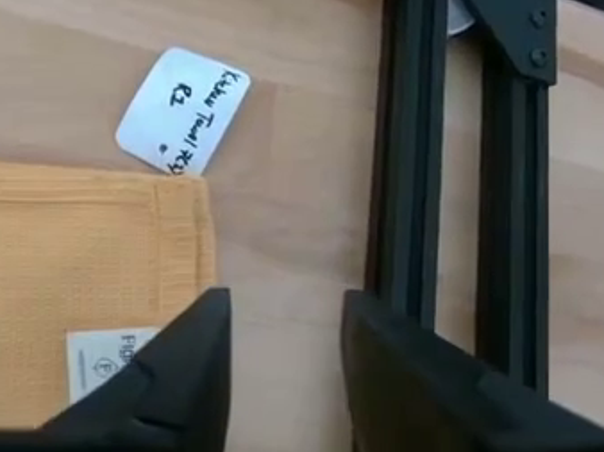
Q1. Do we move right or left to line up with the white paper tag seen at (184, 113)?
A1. left

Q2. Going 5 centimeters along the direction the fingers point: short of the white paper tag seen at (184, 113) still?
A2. yes

